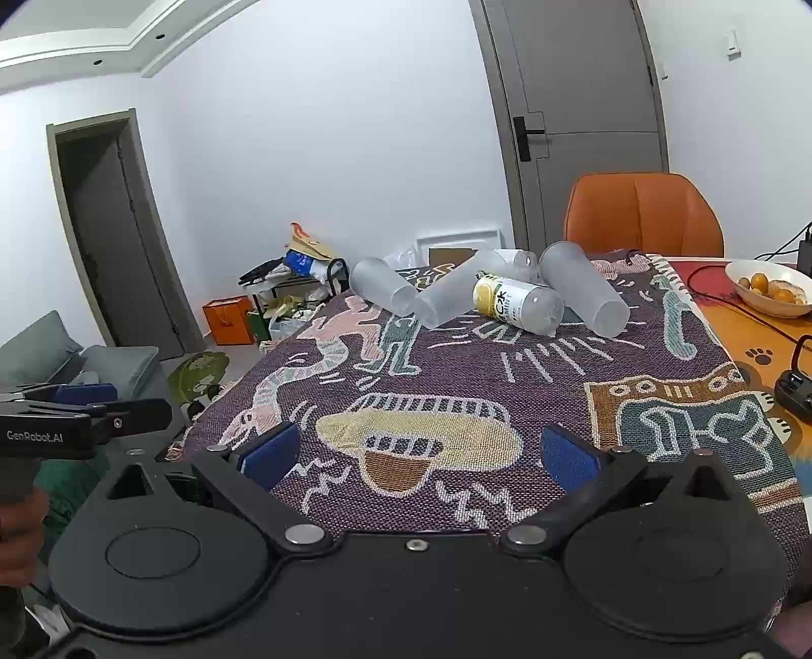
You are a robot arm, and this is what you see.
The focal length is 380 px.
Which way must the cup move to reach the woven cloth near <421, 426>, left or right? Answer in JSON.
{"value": "left"}
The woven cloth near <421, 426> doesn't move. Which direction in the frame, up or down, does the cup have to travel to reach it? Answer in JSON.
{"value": "down"}
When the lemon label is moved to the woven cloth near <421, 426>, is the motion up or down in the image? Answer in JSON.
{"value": "down"}
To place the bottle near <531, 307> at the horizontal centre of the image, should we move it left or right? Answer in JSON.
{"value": "left"}
